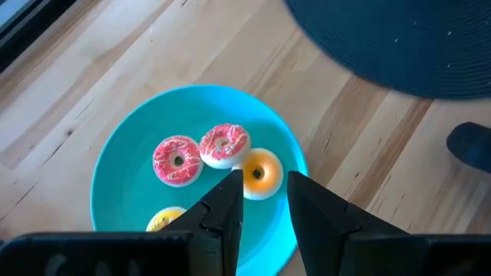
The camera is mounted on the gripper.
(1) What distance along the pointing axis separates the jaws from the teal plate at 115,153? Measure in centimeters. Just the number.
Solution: 13.6
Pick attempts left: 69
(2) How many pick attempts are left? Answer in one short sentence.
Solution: There are 69 pick attempts left.
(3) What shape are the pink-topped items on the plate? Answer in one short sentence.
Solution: They are ring-shaped, like little donuts.
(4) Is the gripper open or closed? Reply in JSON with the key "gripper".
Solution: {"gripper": "open"}
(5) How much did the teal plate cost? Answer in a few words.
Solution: Can't tell from the photo.
